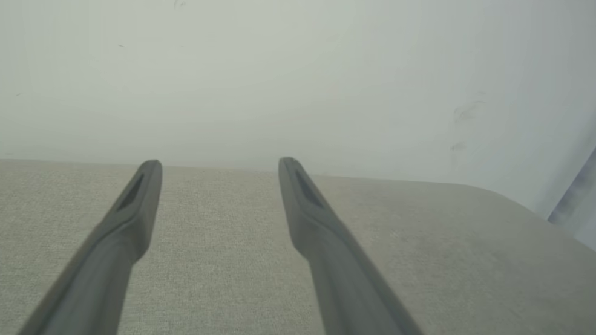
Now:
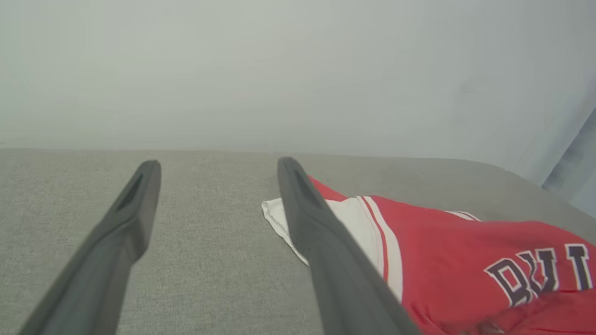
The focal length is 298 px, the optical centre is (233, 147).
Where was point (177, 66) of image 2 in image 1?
[176, 87]
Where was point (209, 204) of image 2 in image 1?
[187, 220]
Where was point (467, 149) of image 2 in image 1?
[467, 176]
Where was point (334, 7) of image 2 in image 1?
[328, 35]
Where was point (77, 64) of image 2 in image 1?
[83, 83]
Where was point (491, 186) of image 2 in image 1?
[479, 214]
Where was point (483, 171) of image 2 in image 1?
[474, 199]
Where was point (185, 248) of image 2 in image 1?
[156, 261]
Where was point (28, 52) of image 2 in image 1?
[38, 70]
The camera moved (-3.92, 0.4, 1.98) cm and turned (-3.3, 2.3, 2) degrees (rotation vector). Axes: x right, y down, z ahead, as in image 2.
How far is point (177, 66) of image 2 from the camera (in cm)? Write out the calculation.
Same point in image 1: (176, 87)
Lens distortion: small
Corrected for the turn = (176, 87) rotated by (3.3, -2.3, -2) degrees = (160, 71)
Parallax in x = 160 - 177 = -17 px
Pixels from centre = 160 - 233 = -73 px
Depth = (focal length · move right - pixels from centre · move ahead) / parallax = (298 · (-3.92) - (-73) · 1.98) / (-17) = (-1168.16 - (-144.54)) / (-17) = -1023.62 / (-17) = 60.2 cm
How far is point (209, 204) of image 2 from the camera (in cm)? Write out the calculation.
Same point in image 1: (187, 220)
Lens distortion: small
Corrected for the turn = (187, 220) rotated by (3.3, -2.3, -2) degrees = (178, 204)
Parallax in x = 178 - 209 = -31 px
Pixels from centre = 178 - 233 = -55 px
Depth = (focal length · move right - pixels from centre · move ahead) / parallax = (298 · (-3.92) - (-55) · 1.98) / (-31) = (-1168.16 - (-108.9)) / (-31) = -1059.26 / (-31) = 34.2 cm
